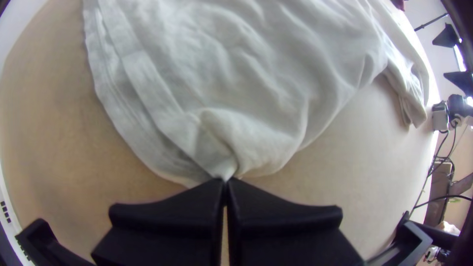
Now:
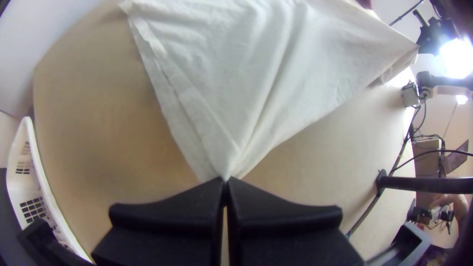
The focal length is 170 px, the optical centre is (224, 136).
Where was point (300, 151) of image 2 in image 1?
hidden
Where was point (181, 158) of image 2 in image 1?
hidden
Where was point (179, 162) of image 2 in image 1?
hidden
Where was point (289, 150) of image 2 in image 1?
hidden
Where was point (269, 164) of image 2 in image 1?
hidden
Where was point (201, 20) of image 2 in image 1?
out of view
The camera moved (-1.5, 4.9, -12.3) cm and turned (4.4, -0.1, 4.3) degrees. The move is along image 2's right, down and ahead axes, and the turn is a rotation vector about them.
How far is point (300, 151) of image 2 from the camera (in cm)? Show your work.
Match in image 1: hidden, so can't triangulate
Estimated depth: about 24.3 cm
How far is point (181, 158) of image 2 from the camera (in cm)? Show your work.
Match in image 1: hidden, so can't triangulate
Estimated depth: about 22.7 cm
